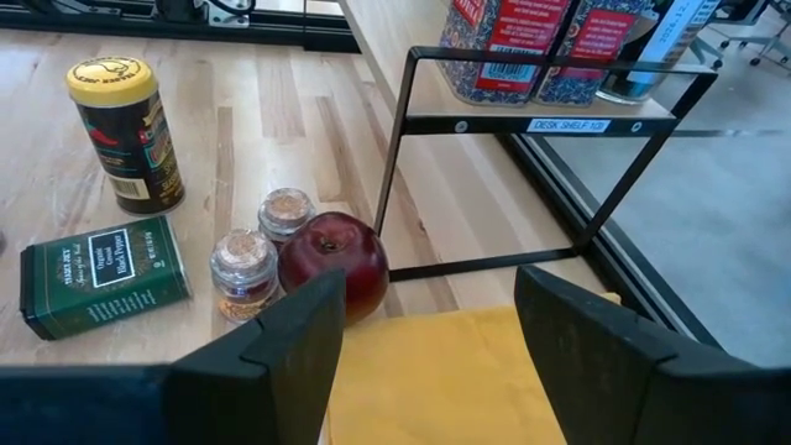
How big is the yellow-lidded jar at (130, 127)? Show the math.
Physical span ≈ 11.4 cm
Edges: (100, 58), (167, 209)
Span in pixels = √((167 − 100)² + (209 − 58)²) = 165 px
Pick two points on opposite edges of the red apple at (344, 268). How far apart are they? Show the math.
Physical span ≈ 6.5 cm
Edges: (290, 238), (384, 290)
Span in pixels = √((384 − 290)² + (290 − 238)²) = 107 px
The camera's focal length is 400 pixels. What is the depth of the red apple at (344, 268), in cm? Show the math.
Distance = focal length × physical span ÷ span in pixels = 400 × 6.5 ÷ 107 = 24.3 cm
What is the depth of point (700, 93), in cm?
25.9
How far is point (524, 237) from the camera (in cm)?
37.3
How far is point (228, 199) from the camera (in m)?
0.34
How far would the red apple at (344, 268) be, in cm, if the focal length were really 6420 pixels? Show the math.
Distance = focal length × physical span ÷ span in pixels = 6420 × 6.5 ÷ 107 = 390.0 cm
